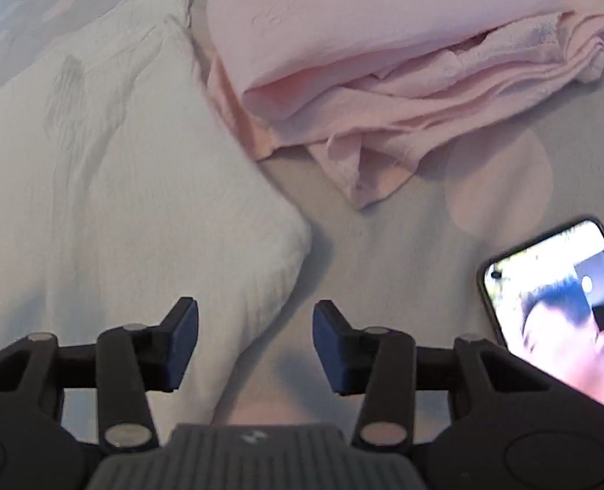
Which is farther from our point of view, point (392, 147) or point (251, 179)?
point (251, 179)

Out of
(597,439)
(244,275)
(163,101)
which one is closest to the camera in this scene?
(597,439)

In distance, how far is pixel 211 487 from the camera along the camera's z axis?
48 mm

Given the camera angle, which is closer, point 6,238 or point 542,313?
point 542,313

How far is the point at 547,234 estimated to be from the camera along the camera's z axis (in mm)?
189

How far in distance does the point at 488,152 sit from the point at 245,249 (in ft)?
0.477

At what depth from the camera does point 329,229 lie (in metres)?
0.233

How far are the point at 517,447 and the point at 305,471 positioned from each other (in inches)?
1.26

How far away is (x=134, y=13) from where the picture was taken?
41.9cm

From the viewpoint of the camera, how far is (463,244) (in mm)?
208

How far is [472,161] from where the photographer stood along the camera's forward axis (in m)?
0.223

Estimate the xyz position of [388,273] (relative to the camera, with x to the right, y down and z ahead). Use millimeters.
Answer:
(43, 14, 214)

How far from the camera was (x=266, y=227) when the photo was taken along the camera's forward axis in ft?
0.793

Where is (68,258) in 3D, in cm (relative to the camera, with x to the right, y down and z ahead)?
(-16.6, 1.2, 28.0)

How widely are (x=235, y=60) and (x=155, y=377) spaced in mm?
186

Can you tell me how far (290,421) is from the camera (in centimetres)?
19.6

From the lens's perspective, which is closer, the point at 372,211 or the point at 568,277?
the point at 568,277

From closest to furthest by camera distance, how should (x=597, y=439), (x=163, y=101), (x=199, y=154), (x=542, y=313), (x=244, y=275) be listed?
(x=597, y=439)
(x=542, y=313)
(x=244, y=275)
(x=199, y=154)
(x=163, y=101)

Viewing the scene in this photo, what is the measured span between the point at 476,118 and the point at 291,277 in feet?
0.410

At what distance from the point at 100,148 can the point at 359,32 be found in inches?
9.08

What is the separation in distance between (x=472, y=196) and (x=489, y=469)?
0.185m

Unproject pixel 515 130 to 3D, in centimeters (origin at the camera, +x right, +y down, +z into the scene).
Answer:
(12.3, -6.2, 22.3)

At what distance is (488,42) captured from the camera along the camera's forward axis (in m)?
0.208
